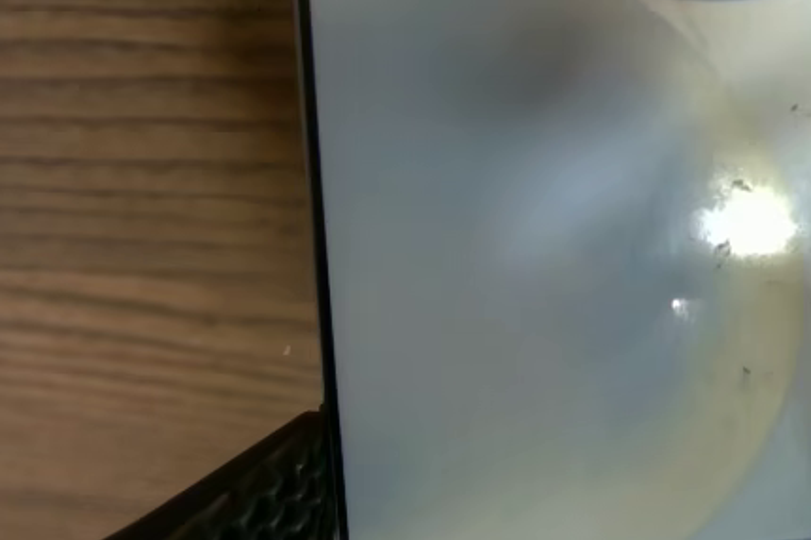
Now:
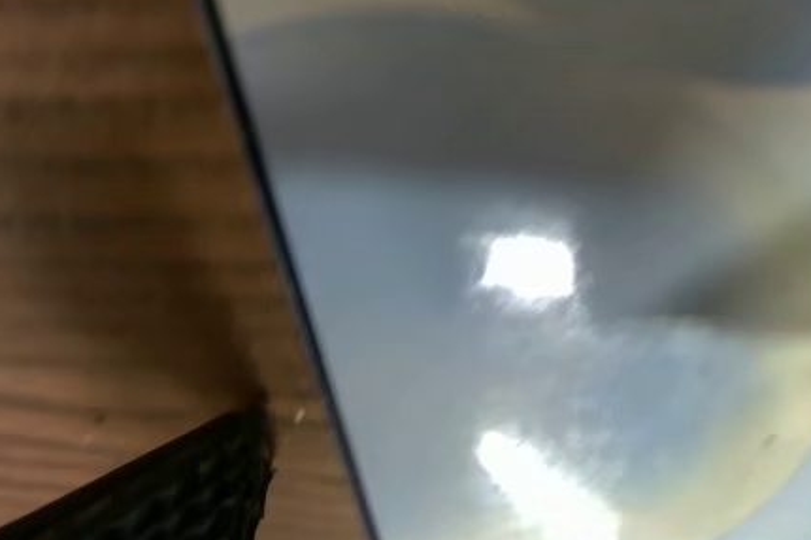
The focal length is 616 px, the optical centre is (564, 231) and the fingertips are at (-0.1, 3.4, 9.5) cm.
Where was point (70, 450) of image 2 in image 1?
[180, 349]
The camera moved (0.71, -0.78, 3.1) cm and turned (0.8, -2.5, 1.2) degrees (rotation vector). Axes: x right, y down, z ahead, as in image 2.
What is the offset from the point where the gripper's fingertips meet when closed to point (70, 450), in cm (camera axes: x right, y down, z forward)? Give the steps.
In image 1: (180, 349)
Lens distortion: small
Without the rotation = (180, 349) rotated by (-0.8, 2.5, -1.2) degrees = (218, 362)
Disparity in x = 218 - 70 = 148 px
Pixels from centre = 218 - 564 = -346 px
Depth = (focal length * move right - pixels from centre * move ahead) / disparity = (616 * 0.71 - (-346) * 3.1) / 148 = (437.36 - (-1072.6)) / 148 = 1509.96 / 148 = 10.2 cm
Right of the camera = (x - centre x) * depth / focal length = (70 - 564) * 10.2 / 616 = -8.2 cm
Down from the camera = (y - centre y) * depth / focal length = (450 - 231) * 10.2 / 616 = 3.6 cm
From the fingertips = (right, down, depth) - fingertips = (-8.2, 3.6, 10.2) - (-0.1, 3.4, 9.5) = (-8.1, 0.2, 0.7) cm
Between the fingers? no
